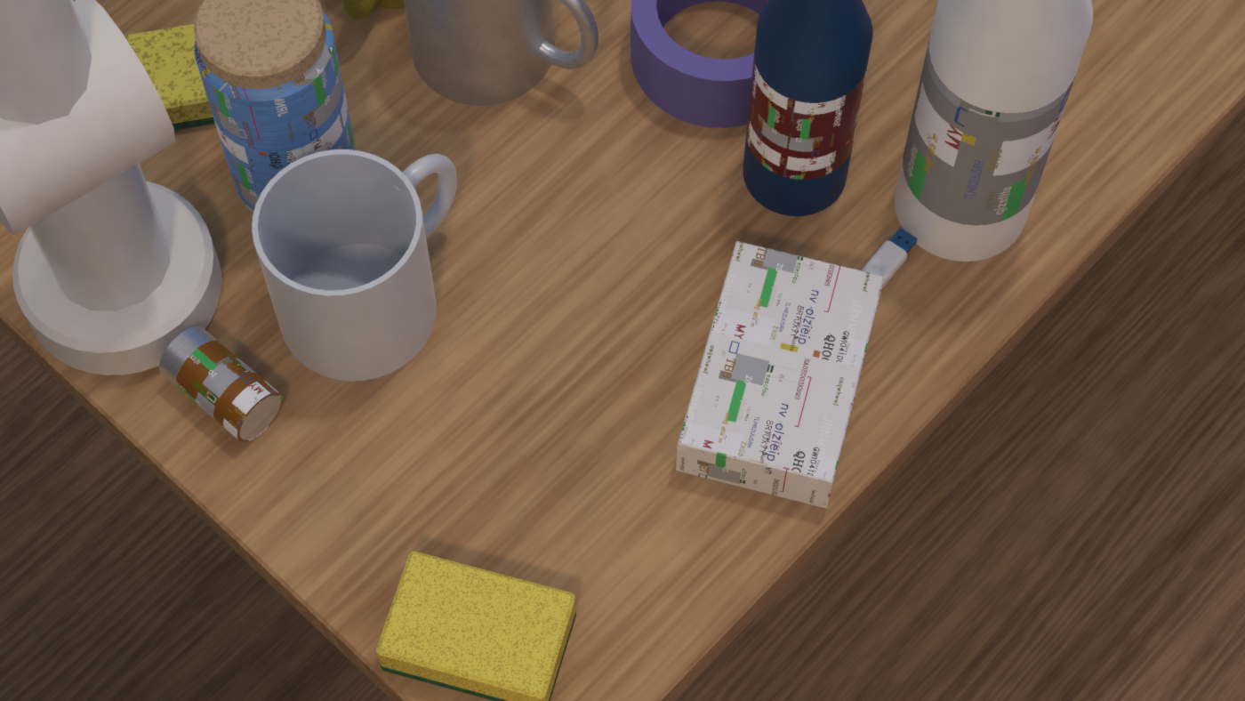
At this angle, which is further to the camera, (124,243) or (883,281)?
(883,281)

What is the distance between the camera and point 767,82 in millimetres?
1101

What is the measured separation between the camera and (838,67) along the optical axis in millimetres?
1074

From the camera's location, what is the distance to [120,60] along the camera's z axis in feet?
3.244

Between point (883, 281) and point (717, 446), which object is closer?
point (717, 446)

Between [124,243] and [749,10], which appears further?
[749,10]

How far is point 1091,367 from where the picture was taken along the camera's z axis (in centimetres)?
221.6

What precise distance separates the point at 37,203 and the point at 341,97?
0.646ft

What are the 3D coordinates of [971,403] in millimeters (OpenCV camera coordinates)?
(364, 55, 2196)

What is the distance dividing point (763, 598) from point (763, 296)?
0.531ft

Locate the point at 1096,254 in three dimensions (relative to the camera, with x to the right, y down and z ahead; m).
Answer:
(0.271, -0.055, 1.203)

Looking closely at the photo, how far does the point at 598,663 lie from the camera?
107.7cm

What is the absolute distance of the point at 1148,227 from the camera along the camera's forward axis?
2294 millimetres

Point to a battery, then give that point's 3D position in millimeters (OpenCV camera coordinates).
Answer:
(220, 383), at (-212, 18, 1113)

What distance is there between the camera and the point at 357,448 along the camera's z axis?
3.713ft

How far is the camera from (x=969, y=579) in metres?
2.107

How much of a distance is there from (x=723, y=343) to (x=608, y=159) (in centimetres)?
15.5

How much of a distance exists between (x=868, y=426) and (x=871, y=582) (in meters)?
0.992
